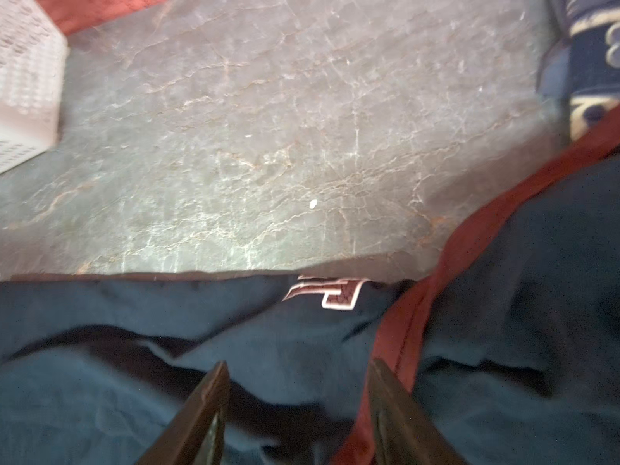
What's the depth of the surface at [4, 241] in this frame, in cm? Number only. 34.0
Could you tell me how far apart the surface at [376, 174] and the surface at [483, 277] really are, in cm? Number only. 10.2
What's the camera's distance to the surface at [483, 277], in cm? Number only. 14.9
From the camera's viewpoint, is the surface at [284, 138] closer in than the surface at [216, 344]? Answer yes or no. No.
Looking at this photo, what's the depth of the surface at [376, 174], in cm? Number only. 21.3
